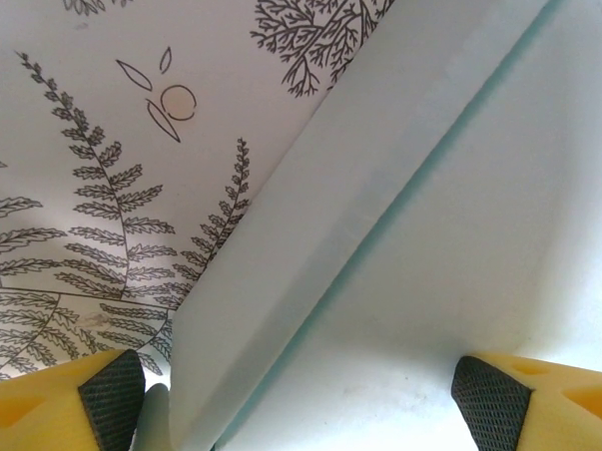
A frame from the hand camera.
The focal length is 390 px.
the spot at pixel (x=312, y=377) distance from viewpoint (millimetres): 75
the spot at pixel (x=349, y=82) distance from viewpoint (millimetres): 83
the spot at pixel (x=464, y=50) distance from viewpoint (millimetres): 59
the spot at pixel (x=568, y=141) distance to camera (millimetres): 76
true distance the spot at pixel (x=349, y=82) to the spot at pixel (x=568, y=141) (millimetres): 45
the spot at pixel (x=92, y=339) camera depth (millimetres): 99
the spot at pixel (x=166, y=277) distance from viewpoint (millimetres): 98
